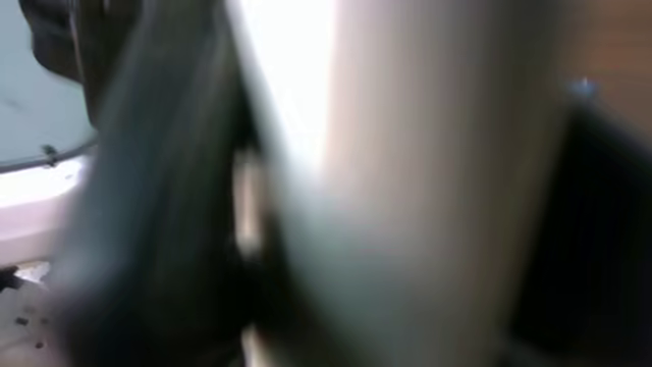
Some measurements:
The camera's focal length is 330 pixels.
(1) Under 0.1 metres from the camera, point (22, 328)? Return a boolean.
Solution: False
